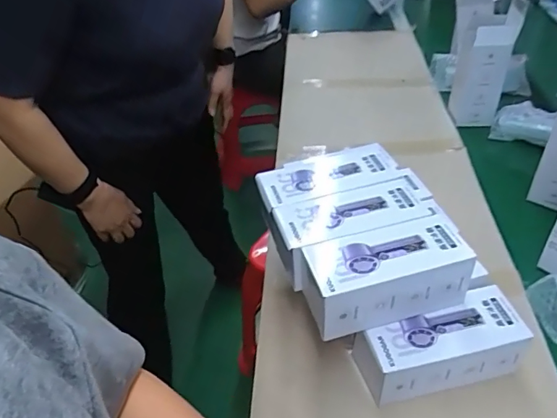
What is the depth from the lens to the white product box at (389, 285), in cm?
50.7
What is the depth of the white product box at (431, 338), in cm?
51.4
